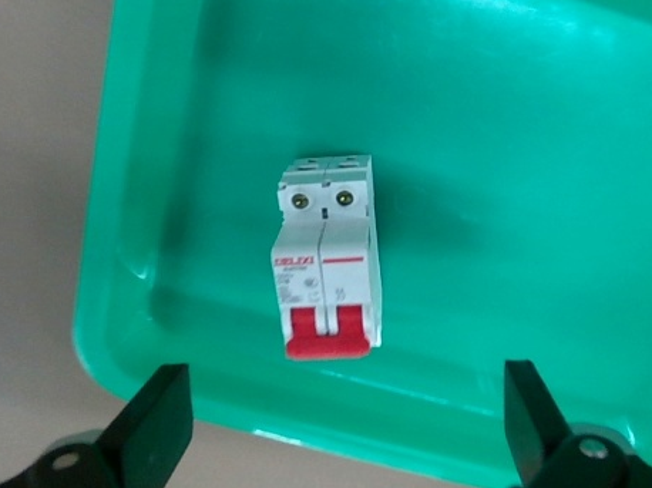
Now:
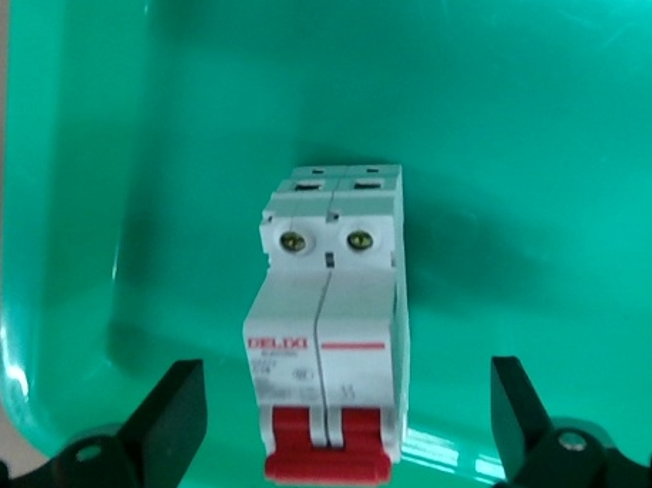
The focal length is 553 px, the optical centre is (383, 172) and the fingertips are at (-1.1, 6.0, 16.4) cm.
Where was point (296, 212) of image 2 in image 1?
[301, 182]
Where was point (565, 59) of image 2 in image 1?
[479, 78]
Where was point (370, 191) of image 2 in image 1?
[350, 168]
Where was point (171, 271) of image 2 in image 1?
[203, 242]
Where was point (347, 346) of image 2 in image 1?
[339, 260]
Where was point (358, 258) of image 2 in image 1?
[343, 211]
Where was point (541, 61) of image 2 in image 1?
[463, 80]
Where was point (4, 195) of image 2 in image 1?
[94, 177]
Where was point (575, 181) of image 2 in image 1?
[492, 163]
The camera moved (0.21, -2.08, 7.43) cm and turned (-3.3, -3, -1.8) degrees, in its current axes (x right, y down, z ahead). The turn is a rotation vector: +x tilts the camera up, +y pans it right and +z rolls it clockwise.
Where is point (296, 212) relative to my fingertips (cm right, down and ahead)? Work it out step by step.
Match in image 1: (301, 182)
Lens distortion: small
Corrected for the turn = (301, 182) rotated by (3.3, 3, 1.8) degrees = (331, 148)
Disparity in y = 148 - 212 = -64 px
Pixels from centre = 148 - 172 = -24 px
Depth = (focal length * move down - pixels from centre * move ahead) / disparity = (553 * (-2.08) - (-24) * 7.43) / (-64) = (-1150.24 - (-178.32)) / (-64) = -971.92 / (-64) = 15.2 cm
Right of the camera = (x - centre x) * depth / focal length = (296 - 383) * 15.2 / 553 = -2.4 cm
Down from the camera = (y - centre y) * depth / focal length = (212 - 172) * 15.2 / 553 = 1.1 cm
From the fingertips = (right, down, depth) - fingertips = (-2.4, 1.1, 15.2) - (-1.1, 6.0, 16.4) = (-1.3, -4.9, -1.2) cm
Would closing now pinch that exact spot? no
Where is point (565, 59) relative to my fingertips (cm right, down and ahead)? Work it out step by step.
Match in image 1: (479, 78)
Lens distortion: small
Corrected for the turn = (479, 78) rotated by (3.3, 3, 1.8) degrees = (514, 47)
Disparity in x = 514 - 565 = -51 px
Pixels from centre = 514 - 383 = 131 px
Depth = (focal length * move right - pixels from centre * move ahead) / disparity = (553 * 0.21 - 131 * 7.43) / (-51) = (116.13 - 973.33) / (-51) = -857.2 / (-51) = 16.8 cm
Right of the camera = (x - centre x) * depth / focal length = (565 - 383) * 16.8 / 553 = 5.5 cm
Down from the camera = (y - centre y) * depth / focal length = (59 - 172) * 16.8 / 553 = -3.4 cm
From the fingertips = (right, down, depth) - fingertips = (5.5, -3.4, 16.8) - (-1.1, 6.0, 16.4) = (6.6, -9.4, 0.4) cm
Would closing now pinch that exact spot? no
